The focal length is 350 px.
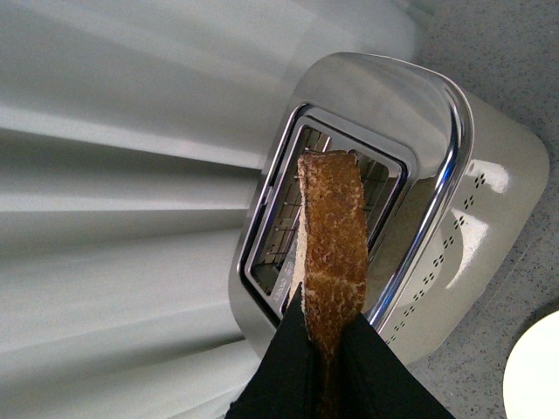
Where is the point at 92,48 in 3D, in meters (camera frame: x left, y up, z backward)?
(0.146, 0.128, -0.267)

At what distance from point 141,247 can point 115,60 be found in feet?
0.55

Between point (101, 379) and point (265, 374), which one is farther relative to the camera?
point (101, 379)

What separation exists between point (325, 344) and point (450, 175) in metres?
0.14

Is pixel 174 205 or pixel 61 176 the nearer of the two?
pixel 61 176

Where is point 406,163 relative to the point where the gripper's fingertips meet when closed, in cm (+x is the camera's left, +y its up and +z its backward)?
(-6.3, 5.1, -9.5)

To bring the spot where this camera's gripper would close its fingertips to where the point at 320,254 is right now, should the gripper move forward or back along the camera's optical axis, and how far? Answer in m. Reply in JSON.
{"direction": "back", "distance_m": 0.021}

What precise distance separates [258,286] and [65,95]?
21.0 centimetres

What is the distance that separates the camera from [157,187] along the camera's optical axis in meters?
0.32

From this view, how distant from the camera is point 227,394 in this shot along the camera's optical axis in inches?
19.96

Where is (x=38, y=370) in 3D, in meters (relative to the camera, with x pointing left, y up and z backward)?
(0.252, -0.164, -0.360)

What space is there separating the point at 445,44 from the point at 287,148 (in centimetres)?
23.0

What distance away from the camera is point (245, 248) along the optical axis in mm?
315

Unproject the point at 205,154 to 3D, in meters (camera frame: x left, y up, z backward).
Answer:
(0.070, 0.057, -0.329)

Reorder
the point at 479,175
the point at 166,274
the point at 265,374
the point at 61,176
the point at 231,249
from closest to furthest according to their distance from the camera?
the point at 265,374 → the point at 479,175 → the point at 61,176 → the point at 166,274 → the point at 231,249

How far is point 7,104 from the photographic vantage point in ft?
0.75

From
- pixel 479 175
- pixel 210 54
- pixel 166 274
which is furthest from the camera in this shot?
pixel 166 274

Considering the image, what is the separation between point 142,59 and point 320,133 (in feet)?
0.55

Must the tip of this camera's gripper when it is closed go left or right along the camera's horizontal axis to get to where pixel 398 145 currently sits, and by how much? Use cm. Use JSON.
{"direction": "right", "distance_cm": 6.1}

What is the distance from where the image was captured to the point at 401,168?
19.7 centimetres

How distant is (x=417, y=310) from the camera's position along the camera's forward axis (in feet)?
0.77

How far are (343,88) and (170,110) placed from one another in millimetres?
159

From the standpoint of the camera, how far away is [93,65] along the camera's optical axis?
26.9 centimetres

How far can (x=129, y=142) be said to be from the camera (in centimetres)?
28.6

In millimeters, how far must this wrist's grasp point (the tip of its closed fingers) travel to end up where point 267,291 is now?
197

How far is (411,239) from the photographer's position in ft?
0.63

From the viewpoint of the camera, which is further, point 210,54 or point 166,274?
point 166,274
